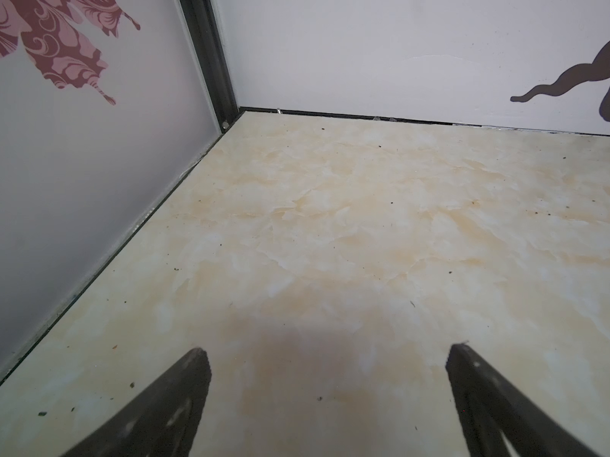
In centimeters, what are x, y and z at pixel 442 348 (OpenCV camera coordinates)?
(9.5, 7.6, 17.0)

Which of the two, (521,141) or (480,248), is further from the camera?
(521,141)

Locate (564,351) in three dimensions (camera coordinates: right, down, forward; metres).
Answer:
(0.175, 0.078, 0.160)

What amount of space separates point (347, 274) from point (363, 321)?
0.039 metres

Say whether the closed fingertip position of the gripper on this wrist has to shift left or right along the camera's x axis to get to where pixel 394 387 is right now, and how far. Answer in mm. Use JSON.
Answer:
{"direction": "right", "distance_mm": 49}

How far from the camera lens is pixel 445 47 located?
1.090 ft

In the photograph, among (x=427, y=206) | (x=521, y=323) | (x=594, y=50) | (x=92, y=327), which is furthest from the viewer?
(x=594, y=50)

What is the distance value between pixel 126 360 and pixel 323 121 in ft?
1.143

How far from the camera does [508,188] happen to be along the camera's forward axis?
266 mm

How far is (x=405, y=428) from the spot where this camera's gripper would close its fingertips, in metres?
0.093

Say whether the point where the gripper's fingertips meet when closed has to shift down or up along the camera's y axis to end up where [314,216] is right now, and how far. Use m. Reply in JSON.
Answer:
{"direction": "up", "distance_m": 0.060}

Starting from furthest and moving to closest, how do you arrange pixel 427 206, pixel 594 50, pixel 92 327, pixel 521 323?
pixel 594 50 > pixel 427 206 > pixel 92 327 > pixel 521 323

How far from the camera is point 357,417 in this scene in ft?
0.498

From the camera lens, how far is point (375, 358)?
0.559 ft

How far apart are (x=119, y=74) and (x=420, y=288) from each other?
37.5 cm

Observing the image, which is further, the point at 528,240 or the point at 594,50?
the point at 594,50

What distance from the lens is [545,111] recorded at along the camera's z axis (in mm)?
341

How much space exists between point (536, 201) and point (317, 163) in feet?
0.803

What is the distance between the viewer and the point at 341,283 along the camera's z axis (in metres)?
0.209

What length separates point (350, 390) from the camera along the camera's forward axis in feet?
0.527

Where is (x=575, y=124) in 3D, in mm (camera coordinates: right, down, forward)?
(402, -144, 339)

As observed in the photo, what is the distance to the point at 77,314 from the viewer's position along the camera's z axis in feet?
0.694

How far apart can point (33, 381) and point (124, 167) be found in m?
0.209

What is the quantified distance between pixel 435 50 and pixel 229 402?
0.441 m

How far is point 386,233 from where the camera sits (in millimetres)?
238

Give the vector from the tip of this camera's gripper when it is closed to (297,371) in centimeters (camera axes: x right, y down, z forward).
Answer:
(-1.1, 4.0, 7.5)

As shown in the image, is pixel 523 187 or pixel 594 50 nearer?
pixel 523 187
